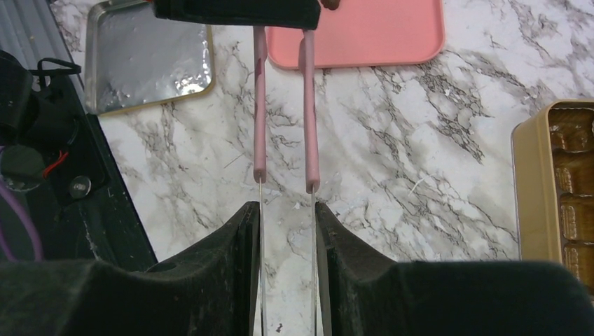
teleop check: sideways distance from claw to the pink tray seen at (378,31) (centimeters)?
Right: 11 centimeters.
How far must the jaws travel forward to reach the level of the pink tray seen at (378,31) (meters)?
0.30 meters.
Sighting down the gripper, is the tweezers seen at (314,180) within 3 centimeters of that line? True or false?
True.
